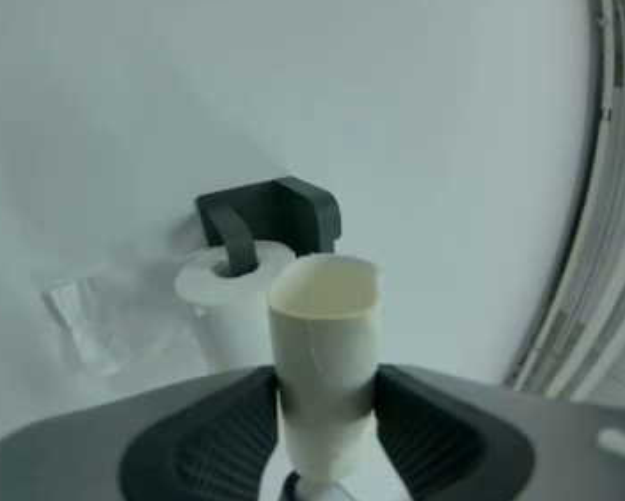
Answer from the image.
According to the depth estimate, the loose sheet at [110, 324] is 0.230 m from the camera.
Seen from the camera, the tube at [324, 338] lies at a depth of 0.072 m.
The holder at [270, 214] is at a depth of 0.262 m.
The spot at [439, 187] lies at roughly 0.376 m from the camera.
